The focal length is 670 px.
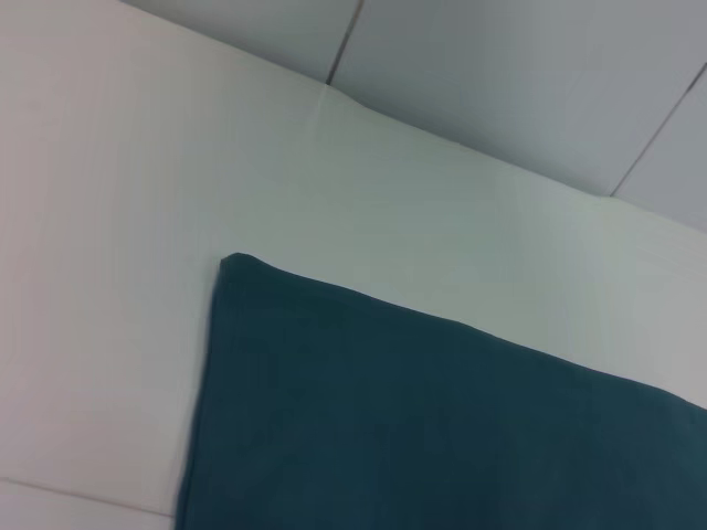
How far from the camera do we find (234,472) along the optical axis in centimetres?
31.3

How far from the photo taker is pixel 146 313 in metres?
0.374

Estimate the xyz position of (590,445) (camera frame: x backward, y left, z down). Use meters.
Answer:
(-0.432, -0.156, 0.112)

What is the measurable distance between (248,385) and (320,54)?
0.480 metres

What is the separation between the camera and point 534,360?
481 mm

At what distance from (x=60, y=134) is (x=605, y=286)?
480mm

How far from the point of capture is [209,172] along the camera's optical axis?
514 mm

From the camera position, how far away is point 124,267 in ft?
1.299

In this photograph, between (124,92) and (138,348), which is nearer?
(138,348)

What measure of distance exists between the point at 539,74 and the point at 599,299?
27.4 cm

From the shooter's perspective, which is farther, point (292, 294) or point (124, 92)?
point (124, 92)

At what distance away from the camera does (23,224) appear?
0.390 m

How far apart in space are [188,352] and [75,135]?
21.2cm

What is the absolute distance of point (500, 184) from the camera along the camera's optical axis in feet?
2.377

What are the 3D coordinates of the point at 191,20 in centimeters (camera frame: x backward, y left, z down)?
(-70.9, 16.1, -26.1)

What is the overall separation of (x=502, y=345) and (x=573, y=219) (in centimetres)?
30.5

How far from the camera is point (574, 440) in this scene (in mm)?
430

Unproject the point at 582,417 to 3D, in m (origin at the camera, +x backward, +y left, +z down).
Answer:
(-0.452, -0.158, 0.099)

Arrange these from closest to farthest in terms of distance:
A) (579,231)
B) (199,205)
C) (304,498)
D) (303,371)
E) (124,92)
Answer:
(304,498), (303,371), (199,205), (124,92), (579,231)

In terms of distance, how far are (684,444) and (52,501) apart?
16.02 inches

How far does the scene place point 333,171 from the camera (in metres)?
0.597

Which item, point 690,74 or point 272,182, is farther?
point 690,74

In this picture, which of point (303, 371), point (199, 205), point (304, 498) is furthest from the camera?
point (199, 205)
